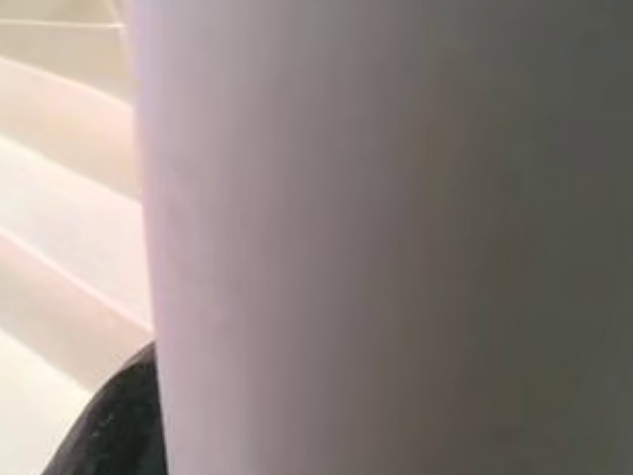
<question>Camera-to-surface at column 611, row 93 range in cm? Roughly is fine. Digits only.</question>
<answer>5</answer>
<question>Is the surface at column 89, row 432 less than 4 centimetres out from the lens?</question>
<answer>No.</answer>
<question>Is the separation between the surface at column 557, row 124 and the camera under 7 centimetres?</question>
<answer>Yes.</answer>
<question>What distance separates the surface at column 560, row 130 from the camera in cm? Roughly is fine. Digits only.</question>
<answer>5</answer>
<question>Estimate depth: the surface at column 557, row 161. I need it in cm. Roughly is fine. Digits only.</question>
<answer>5</answer>
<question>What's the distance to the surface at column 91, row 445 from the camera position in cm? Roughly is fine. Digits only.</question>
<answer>7</answer>
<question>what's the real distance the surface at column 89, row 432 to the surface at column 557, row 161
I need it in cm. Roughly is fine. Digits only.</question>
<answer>4</answer>
